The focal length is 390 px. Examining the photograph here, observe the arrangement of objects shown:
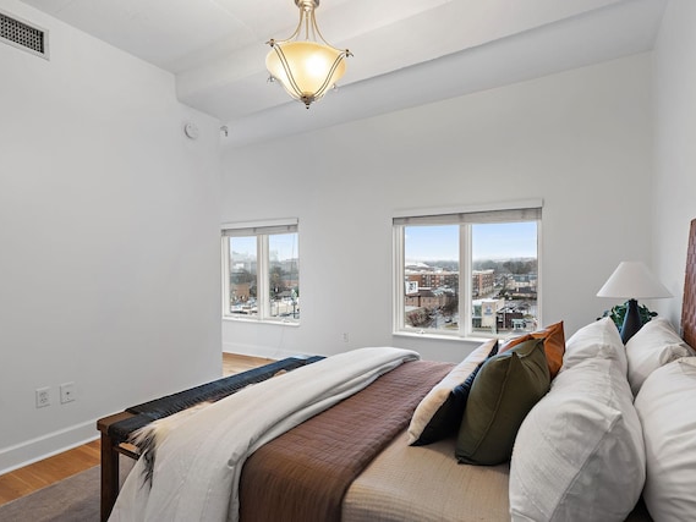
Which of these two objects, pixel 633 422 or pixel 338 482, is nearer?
pixel 633 422

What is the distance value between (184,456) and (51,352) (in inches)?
78.6

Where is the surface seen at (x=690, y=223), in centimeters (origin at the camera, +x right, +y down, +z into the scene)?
(178, -20, 194)

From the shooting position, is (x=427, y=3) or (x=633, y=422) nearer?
(x=633, y=422)

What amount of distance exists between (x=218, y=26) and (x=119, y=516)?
296cm

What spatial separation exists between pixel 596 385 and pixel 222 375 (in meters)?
3.71

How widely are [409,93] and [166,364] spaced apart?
341cm

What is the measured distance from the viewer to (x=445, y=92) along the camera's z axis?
12.5 ft

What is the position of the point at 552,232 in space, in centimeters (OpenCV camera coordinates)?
(190, -26, 352)

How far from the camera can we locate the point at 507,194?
12.1ft

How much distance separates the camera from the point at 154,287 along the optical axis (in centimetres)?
339

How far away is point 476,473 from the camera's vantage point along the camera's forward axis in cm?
118

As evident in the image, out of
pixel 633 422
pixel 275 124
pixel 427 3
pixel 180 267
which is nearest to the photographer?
pixel 633 422

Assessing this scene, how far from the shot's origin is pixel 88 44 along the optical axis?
9.73 ft

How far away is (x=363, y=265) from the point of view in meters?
4.53

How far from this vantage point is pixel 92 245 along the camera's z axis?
2978mm

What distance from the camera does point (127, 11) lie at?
106 inches

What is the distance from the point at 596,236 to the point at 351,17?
106 inches

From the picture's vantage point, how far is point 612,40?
292cm

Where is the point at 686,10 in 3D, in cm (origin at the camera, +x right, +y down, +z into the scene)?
(184, -136, 202)

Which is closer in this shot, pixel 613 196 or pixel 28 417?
pixel 28 417

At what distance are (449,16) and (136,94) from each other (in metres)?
2.53

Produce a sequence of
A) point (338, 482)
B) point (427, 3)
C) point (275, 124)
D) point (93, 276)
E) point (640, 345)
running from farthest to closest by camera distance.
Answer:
point (275, 124)
point (93, 276)
point (427, 3)
point (640, 345)
point (338, 482)
